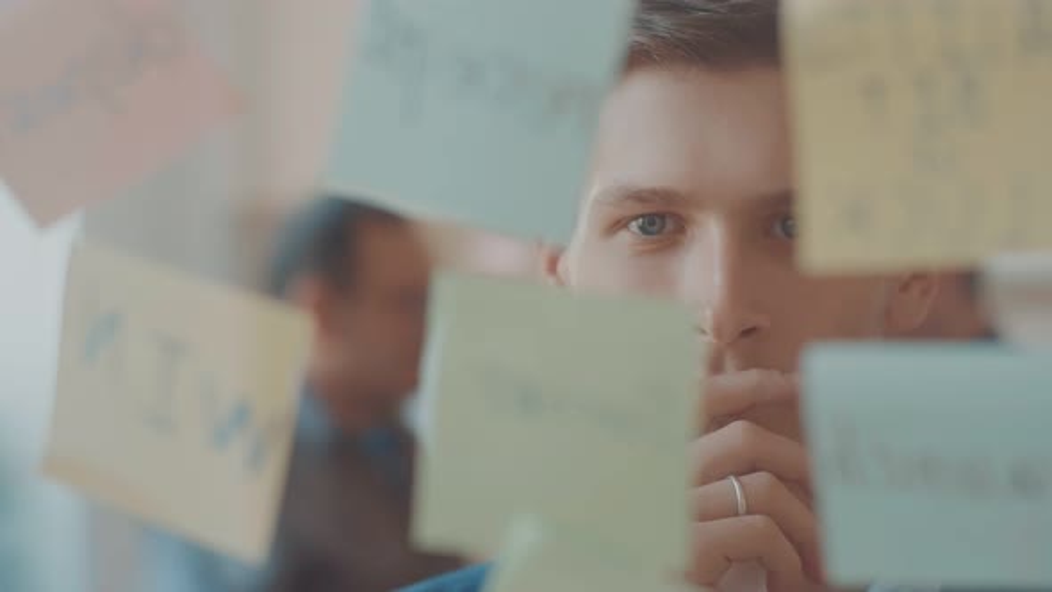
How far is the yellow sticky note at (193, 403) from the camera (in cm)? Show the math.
Opposite edges: (58, 359), (294, 431)
Physical size ≈ 7.3 cm
Apparent size = √((294 - 58)² + (431 - 359)²) = 247 px
Focal length ≈ 2450 px
Distance = focal length · physical size / apparent size = 2450 · 7.3 / 247 = 72.4 cm
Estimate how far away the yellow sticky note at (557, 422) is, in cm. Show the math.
Opposite edges: (511, 277), (488, 557)
Physical size ≈ 7.9 cm
Apparent size = √((511 - 488)² + (557 - 277)²) = 281 px
Distance = focal length · physical size / apparent size = 2450 · 7.9 / 281 = 68.9 cm
